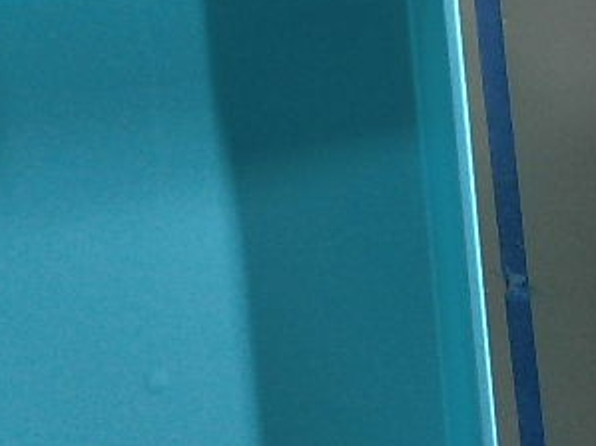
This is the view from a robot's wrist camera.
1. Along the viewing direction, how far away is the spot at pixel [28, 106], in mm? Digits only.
371
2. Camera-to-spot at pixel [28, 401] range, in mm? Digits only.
382
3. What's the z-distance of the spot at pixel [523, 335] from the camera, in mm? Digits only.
363
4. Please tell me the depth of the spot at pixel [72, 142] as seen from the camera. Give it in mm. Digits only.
371
